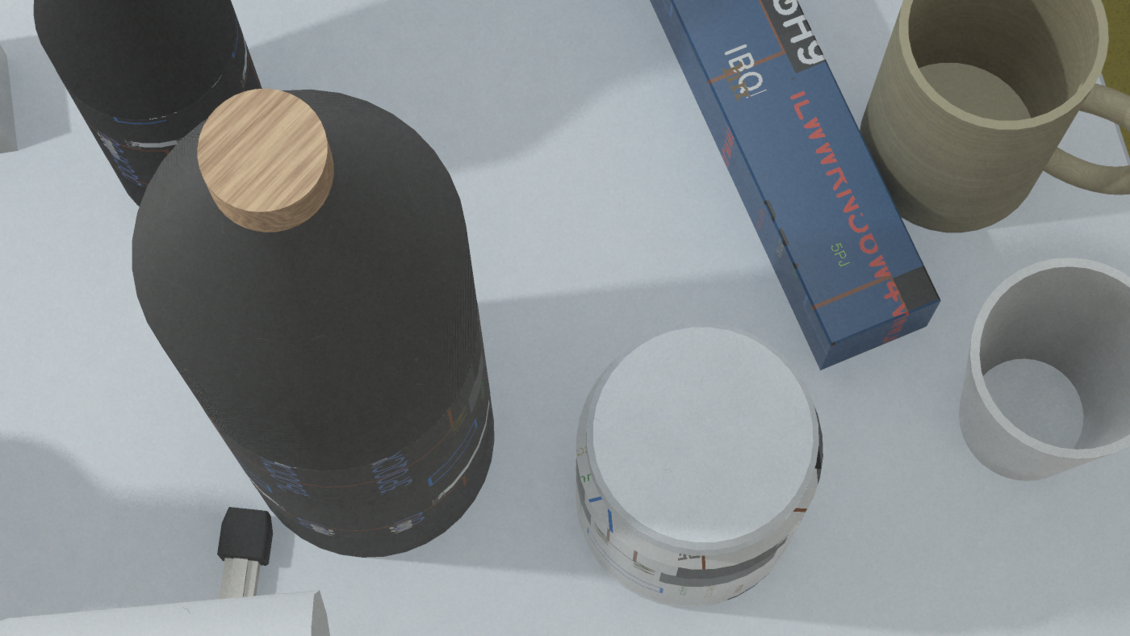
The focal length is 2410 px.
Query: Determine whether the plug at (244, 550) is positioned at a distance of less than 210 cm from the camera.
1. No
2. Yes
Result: 2. Yes
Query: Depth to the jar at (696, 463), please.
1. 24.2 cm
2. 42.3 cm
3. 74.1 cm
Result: 3. 74.1 cm
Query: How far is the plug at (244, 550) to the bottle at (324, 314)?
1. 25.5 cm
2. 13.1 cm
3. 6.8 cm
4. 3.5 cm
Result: 1. 25.5 cm
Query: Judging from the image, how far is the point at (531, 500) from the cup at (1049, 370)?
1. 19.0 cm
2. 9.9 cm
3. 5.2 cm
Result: 1. 19.0 cm
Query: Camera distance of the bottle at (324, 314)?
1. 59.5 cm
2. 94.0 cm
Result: 1. 59.5 cm
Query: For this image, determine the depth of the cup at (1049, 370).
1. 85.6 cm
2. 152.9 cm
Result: 1. 85.6 cm
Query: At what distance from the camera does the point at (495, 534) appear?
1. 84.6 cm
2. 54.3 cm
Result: 1. 84.6 cm
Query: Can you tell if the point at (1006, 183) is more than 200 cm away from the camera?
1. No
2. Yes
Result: 1. No
